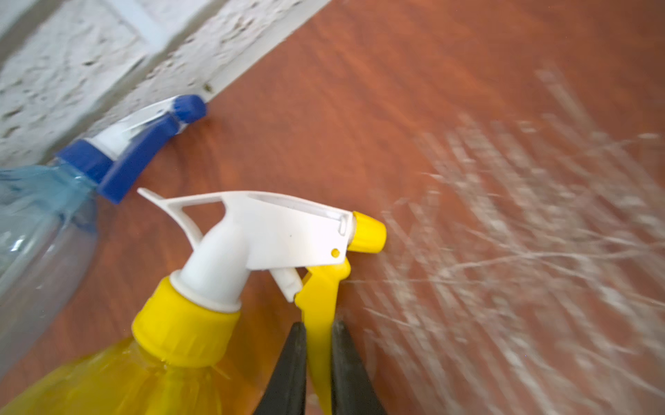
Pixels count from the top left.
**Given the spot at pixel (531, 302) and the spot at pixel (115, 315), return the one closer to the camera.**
The spot at pixel (531, 302)

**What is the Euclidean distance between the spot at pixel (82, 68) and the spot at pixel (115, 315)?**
14.1 cm

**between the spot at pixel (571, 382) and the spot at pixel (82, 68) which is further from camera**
The spot at pixel (82, 68)

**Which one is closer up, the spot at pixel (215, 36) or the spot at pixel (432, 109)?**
The spot at pixel (432, 109)

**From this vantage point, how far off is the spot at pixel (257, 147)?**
14.1 cm

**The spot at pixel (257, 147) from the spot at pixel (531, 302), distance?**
14.4 cm

